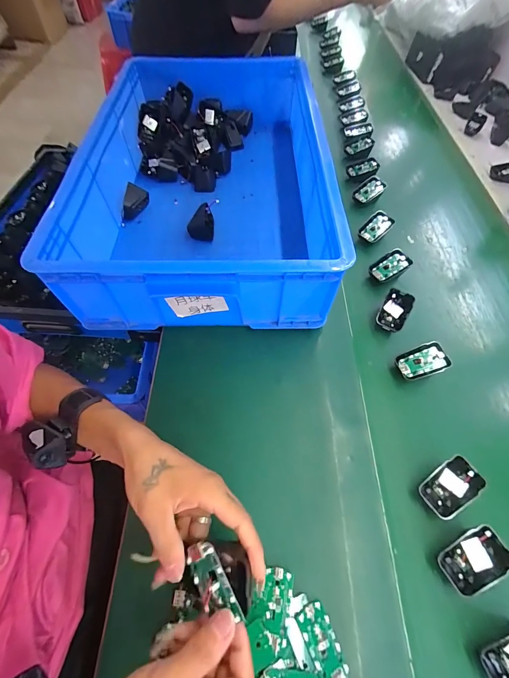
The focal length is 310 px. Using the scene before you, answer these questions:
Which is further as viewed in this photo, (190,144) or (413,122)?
(413,122)

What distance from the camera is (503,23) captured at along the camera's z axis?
1.06 metres

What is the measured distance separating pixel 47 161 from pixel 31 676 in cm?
107.2

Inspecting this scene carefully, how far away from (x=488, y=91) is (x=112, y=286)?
57.38 inches

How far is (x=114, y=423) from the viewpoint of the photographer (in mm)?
306

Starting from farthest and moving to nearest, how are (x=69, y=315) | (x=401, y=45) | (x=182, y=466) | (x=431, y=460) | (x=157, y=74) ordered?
(x=401, y=45), (x=157, y=74), (x=69, y=315), (x=431, y=460), (x=182, y=466)

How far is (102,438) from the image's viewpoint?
314mm

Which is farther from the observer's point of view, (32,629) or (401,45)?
(401,45)

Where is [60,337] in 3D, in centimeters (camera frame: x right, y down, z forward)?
(-47.5, -0.3, 74.9)

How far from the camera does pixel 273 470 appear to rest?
1.335 ft

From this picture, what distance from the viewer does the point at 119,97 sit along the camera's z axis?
67.6cm

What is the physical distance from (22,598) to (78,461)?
15.6 centimetres

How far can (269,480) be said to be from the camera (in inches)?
15.82

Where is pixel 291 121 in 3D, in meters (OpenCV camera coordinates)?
(0.094, -0.549, 0.773)

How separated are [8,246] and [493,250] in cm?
111.7

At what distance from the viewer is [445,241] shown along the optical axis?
636 millimetres

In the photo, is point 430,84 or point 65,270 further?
point 430,84

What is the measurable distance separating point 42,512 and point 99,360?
43.9 centimetres

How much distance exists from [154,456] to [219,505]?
0.07 m

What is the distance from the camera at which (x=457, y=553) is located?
0.34 m

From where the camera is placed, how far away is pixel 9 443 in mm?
400

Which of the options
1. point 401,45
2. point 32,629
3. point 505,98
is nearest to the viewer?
point 32,629

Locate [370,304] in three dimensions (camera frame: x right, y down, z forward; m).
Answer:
(0.208, -0.062, 0.548)
